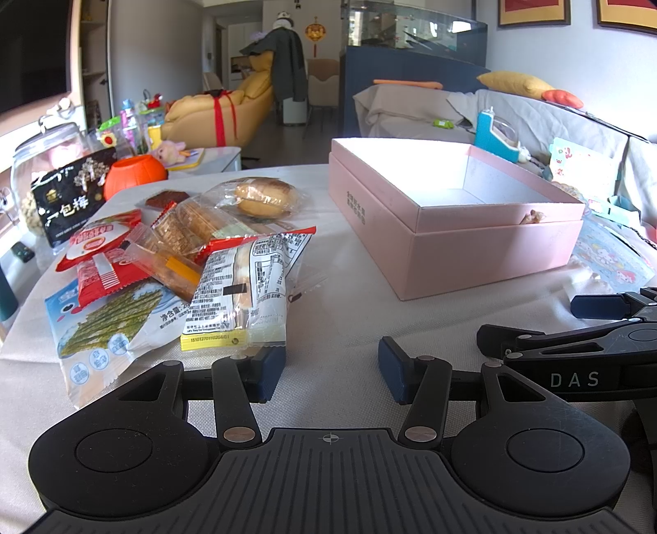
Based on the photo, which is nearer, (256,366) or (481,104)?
(256,366)

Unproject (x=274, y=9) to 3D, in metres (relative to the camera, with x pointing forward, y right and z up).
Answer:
(3.799, -0.953, 4.521)

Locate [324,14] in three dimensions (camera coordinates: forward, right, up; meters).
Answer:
(3.808, -0.091, 4.276)

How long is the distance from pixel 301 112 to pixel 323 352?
4038 mm

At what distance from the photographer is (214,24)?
155.18 inches

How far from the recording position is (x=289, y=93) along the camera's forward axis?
64.28 inches

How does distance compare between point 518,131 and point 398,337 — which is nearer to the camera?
point 398,337

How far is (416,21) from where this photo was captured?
59.07 inches

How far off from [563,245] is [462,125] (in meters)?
1.612

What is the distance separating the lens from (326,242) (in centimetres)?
26.2

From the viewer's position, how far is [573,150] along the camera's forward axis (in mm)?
726

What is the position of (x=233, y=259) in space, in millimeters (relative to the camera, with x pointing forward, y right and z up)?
(163, -53, 6)

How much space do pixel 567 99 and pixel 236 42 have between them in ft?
18.591

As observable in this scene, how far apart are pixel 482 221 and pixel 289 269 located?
127 mm

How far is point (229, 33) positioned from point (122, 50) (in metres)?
3.220

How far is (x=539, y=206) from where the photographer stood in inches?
7.46

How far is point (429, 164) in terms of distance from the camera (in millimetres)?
376

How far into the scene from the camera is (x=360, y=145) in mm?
350

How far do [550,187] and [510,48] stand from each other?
189.3 centimetres

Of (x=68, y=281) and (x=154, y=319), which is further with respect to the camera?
(x=68, y=281)

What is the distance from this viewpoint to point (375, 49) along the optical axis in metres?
1.482

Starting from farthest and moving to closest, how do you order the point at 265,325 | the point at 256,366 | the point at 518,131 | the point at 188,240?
the point at 518,131
the point at 188,240
the point at 265,325
the point at 256,366

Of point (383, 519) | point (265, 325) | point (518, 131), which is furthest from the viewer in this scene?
point (518, 131)
